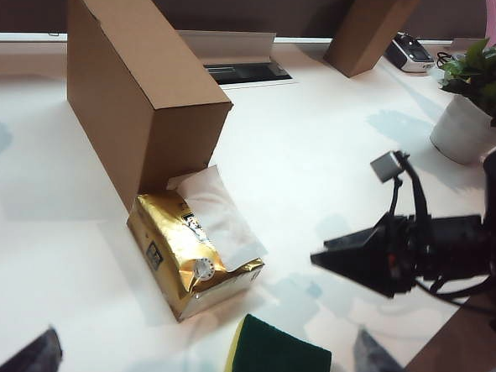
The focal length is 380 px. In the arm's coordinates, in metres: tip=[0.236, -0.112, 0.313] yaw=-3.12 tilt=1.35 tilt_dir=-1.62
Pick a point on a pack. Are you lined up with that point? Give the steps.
Pack: pixel (190, 254)
Where the gripper would land if lowered vertically: below the image
Gap right in the image ≈ 0.018 m
Gap up in the image ≈ 0.203 m
Image right, in the arm's axes = (cos(yaw), sin(yaw)) = (cos(-3.12), sin(-3.12)) = (-1.000, -0.022)
Image up, in the arm's axes = (-sin(yaw), cos(yaw)) = (0.022, -1.000)
Move = gap right × image right + gap up × image up = 0.018 × (-1.000, -0.022) + 0.203 × (0.022, -1.000) = (-0.014, -0.203) m
New position = tip + move = (0.236, -0.112) + (-0.014, -0.203) = (0.222, -0.315) m
Distance to move = √((-0.014)² + (-0.203)²) = 0.203 m
Lined up (within 0.02 m)? 0.203 ≥ 0.02, so no
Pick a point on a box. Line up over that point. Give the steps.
Box: pixel (143, 90)
Where the gripper would land if lowered vertically: below the image
Gap right in the image ≈ -0.061 m
Gap up in the image ≈ 0.286 m
Image right, in the arm's axes = (cos(yaw), sin(yaw)) = (cos(-3.12), sin(-3.12)) = (-1.000, -0.022)
Image up, in the arm's axes = (-sin(yaw), cos(yaw)) = (0.022, -1.000)
Move = gap right × image right + gap up × image up = -0.061 × (-1.000, -0.022) + 0.286 × (0.022, -1.000) = (0.067, -0.285) m
New position = tip + move = (0.236, -0.112) + (0.067, -0.285) = (0.303, -0.397) m
Distance to move = √(0.067² + (-0.285)²) = 0.293 m
Lined up before moving (within 0.02 m)? 0.293 ≥ 0.02, so no
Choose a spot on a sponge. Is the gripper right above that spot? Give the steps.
Sponge: pixel (286, 358)
Where the gripper would land if lowered vertically: below the image
Gap right in the image ≈ 0.137 m
Gap up in the image ≈ 0.132 m
Image right, in the arm's axes = (cos(yaw), sin(yaw)) = (cos(-3.12), sin(-3.12)) = (-1.000, -0.022)
Image up, in the arm's axes = (-sin(yaw), cos(yaw)) = (0.022, -1.000)
Move = gap right × image right + gap up × image up = 0.137 × (-1.000, -0.022) + 0.132 × (0.022, -1.000) = (-0.134, -0.135) m
New position = tip + move = (0.236, -0.112) + (-0.134, -0.135) = (0.102, -0.247) m
Distance to move = √((-0.134)² + (-0.135)²) = 0.190 m
Lined up (within 0.02 m)? 0.190 ≥ 0.02, so no
